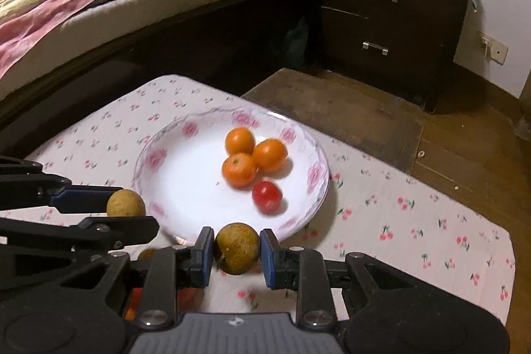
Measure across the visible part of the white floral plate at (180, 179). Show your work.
Actual size: about 18.3 cm
Edge pixels: (133, 176), (329, 166)
Size in the image = sqrt((329 - 133)^2 + (176 - 166)^2) = 196 px
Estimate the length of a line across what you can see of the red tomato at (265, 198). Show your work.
Actual size: about 2.6 cm
Edge pixels: (252, 198), (282, 198)
Size in the image = 282 - 252 = 30 px
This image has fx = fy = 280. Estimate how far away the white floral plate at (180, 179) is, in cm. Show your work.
Depth = focal length * actual size / size in the image = 280 * 18.3 / 196 = 26.1 cm
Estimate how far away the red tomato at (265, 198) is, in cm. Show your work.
Depth = focal length * actual size / size in the image = 280 * 2.6 / 30 = 24.3 cm
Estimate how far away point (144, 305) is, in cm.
6.1
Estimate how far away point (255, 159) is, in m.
0.277
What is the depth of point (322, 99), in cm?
41.8
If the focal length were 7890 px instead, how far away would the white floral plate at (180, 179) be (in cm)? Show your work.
Depth = focal length * actual size / size in the image = 7890 * 18.3 / 196 = 736.7 cm
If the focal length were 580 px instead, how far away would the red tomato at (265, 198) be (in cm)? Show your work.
Depth = focal length * actual size / size in the image = 580 * 2.6 / 30 = 50.3 cm
